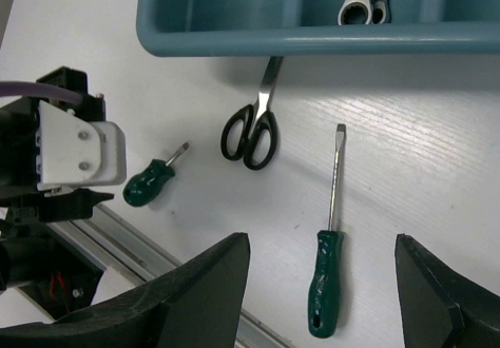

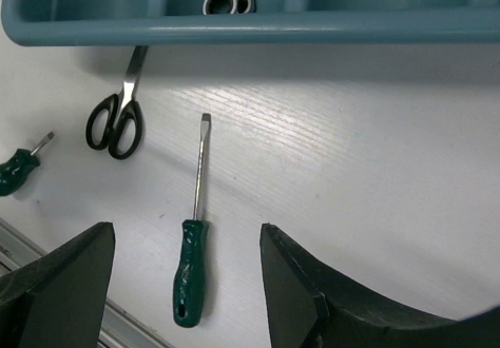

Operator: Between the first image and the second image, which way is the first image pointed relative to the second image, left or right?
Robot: Left
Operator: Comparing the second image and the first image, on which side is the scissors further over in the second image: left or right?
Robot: Left
